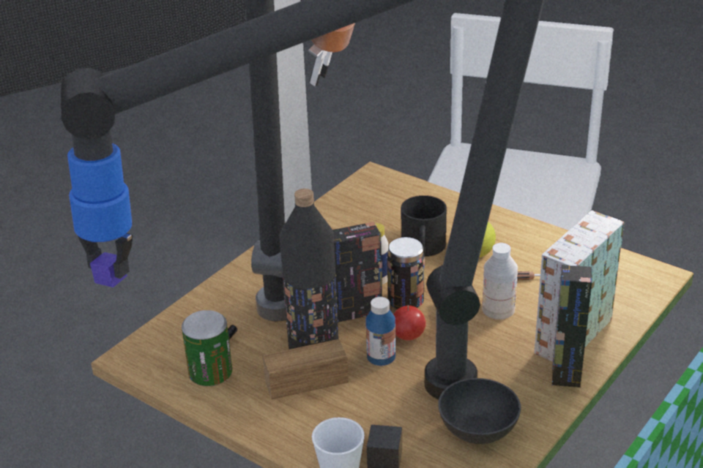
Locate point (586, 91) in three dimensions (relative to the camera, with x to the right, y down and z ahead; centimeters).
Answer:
(92.9, -56.6, 442.0)

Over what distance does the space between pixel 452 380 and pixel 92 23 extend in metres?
3.217

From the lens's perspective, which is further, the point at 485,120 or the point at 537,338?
the point at 537,338

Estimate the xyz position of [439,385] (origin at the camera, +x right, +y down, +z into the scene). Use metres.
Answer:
(0.141, 0.244, 1.797)

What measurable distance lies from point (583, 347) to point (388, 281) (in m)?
0.384

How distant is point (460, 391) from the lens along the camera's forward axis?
1782 millimetres

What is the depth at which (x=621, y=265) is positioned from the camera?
2.110 m

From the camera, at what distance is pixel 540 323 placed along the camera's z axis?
1.862 m

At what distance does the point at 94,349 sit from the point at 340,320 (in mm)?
1401

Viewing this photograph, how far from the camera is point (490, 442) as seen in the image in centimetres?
170.5

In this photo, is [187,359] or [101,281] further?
[187,359]

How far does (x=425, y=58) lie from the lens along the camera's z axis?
4716 millimetres

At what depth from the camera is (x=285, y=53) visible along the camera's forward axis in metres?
3.249

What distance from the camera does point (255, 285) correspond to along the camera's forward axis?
2.093 meters

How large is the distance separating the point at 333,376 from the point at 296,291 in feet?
0.507

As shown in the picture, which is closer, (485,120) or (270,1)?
(485,120)

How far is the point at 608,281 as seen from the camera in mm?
1898
